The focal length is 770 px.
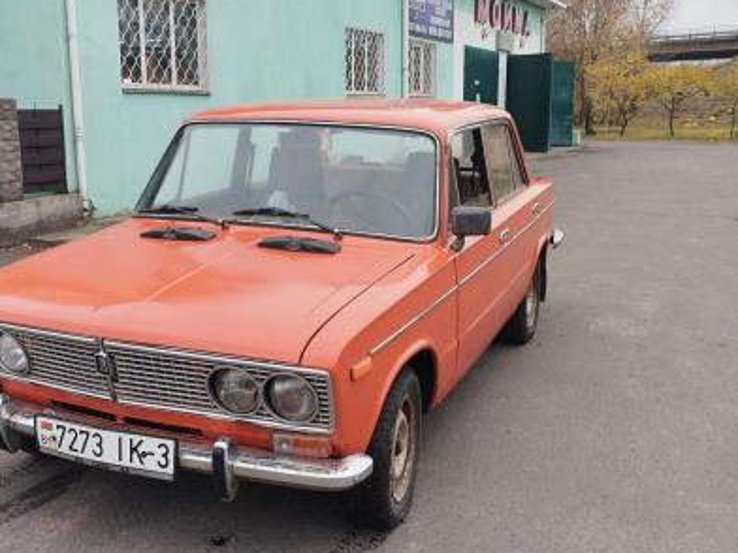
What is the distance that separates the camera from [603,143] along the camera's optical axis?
1163 inches

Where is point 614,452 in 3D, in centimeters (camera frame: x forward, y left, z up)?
(386, -119, -85)

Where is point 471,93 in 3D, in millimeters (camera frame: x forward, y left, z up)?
(20885, -2734, 4923)

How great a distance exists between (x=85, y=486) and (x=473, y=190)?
2398mm

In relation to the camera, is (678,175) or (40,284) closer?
(40,284)

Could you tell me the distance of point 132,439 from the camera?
2.71 metres

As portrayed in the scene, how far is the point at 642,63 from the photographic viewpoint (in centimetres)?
3391

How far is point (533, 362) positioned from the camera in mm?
5199

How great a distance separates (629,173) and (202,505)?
16518 mm

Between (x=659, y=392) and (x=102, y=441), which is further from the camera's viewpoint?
(x=659, y=392)

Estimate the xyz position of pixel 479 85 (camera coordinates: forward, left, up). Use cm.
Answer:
(2130, -299, 522)

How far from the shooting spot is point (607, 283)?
7.46 m

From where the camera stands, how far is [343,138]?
3754 millimetres

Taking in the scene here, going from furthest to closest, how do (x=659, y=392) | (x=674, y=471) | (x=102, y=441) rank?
(x=659, y=392)
(x=674, y=471)
(x=102, y=441)

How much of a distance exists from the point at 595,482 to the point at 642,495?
201 millimetres

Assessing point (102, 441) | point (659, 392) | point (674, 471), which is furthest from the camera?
point (659, 392)

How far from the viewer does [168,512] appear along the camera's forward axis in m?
3.17

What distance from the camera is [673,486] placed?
11.6 feet

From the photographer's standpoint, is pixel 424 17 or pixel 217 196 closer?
pixel 217 196

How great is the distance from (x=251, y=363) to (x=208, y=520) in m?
0.99

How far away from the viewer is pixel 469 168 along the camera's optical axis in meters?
4.11

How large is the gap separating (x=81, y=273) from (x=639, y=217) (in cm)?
990

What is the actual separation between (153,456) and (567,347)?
11.7 ft
